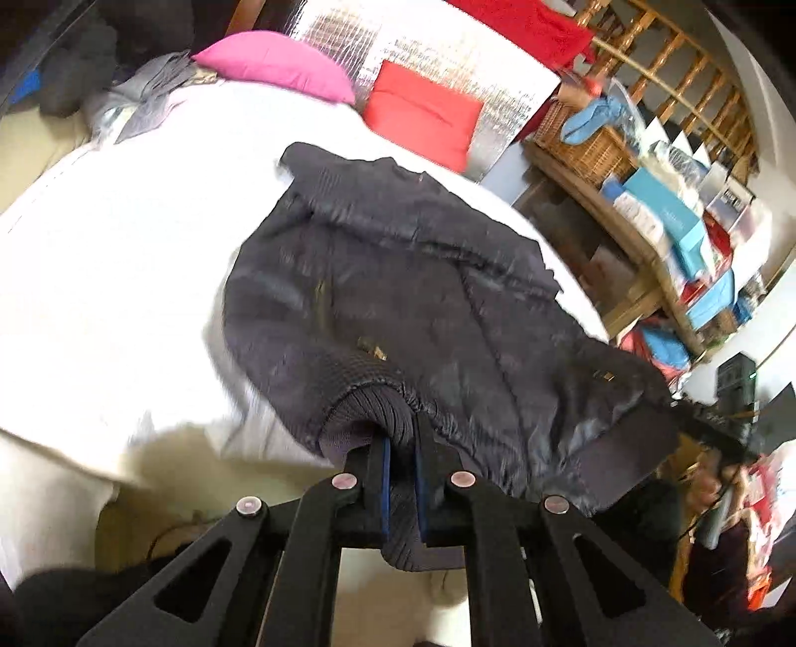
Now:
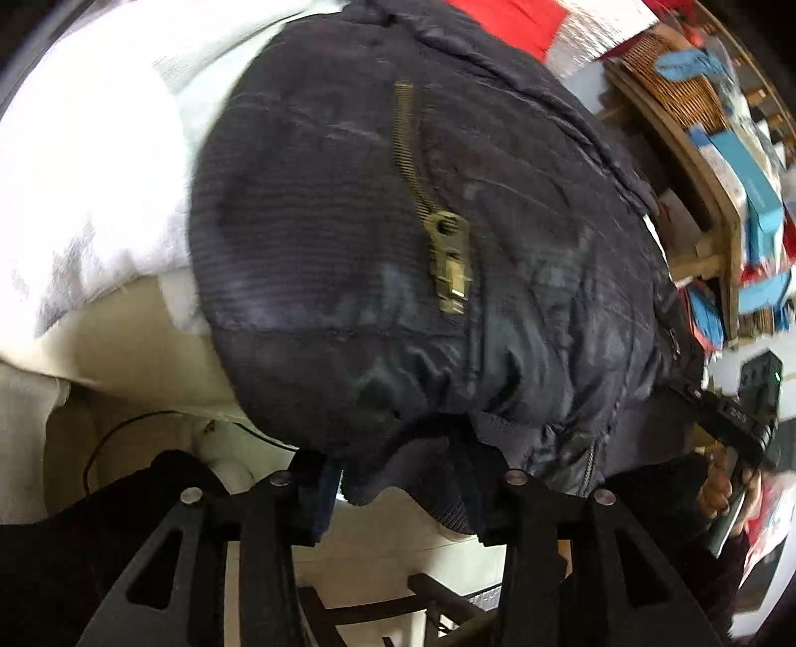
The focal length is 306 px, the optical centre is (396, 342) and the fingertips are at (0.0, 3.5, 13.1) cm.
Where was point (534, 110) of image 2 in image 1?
[426, 257]
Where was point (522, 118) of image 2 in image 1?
[411, 274]
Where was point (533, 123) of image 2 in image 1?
[420, 275]
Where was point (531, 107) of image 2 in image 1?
[423, 254]
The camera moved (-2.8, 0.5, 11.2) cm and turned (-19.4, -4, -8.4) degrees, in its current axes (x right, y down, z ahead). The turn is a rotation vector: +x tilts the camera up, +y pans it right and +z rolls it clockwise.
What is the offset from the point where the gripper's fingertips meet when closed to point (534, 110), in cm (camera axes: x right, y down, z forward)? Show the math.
Same point in image 1: (426, 257)
Lens distortion: too large to triangulate
Estimated depth ≈ 18.3 cm
Right of the camera ≈ 11.6 cm
Down from the camera ≈ -19.7 cm
Offset = (right, down, depth) - fingertips = (11.6, -19.7, 18.3) - (0.0, 3.5, 13.1) = (11.6, -23.2, 5.2) cm
Would the fingertips close on that exact spot? no
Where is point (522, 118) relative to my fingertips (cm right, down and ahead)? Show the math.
Same point in image 1: (411, 274)
Lens distortion: too large to triangulate
Estimated depth ≈ 15.4 cm
Right of the camera ≈ 8.6 cm
Down from the camera ≈ -15.3 cm
Offset = (right, down, depth) - fingertips = (8.6, -15.3, 15.4) - (0.0, 3.5, 13.1) = (8.6, -18.8, 2.3) cm
Would the fingertips close on that exact spot? no
